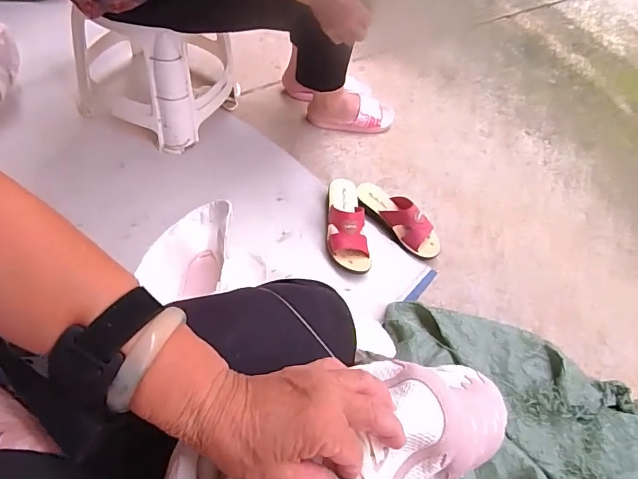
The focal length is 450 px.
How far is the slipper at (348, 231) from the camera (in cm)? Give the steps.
Opposite edges: (340, 178), (353, 272)
True size across the line of sight ≈ 20.3 cm
Size in the image = √((353 - 340)² + (272 - 178)²) = 95 px
Distance = focal length · true size / size in the image = 450 · 20.3 / 95 = 96.2 cm
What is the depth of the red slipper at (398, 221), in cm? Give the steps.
Opposite edges: (364, 182), (436, 256)
True size across the line of sight ≈ 23.2 cm
Size in the image = √((436 - 364)² + (256 - 182)²) = 103 px
Distance = focal length · true size / size in the image = 450 · 23.2 / 103 = 101.4 cm
